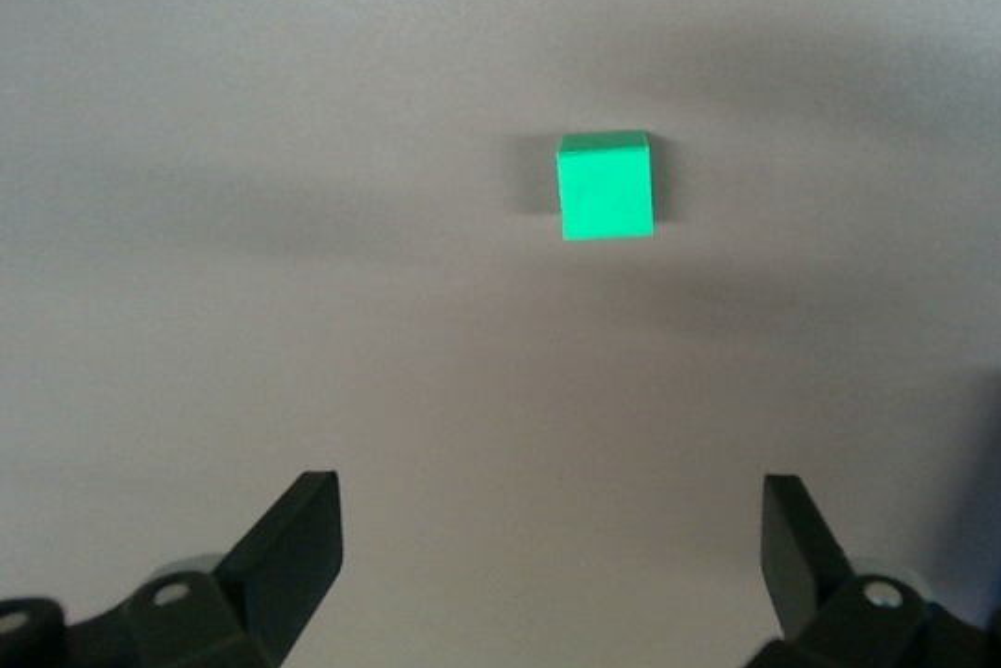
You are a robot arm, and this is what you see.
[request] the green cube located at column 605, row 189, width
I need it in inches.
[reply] 1.3
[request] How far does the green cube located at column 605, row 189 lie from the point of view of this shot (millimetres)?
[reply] 264
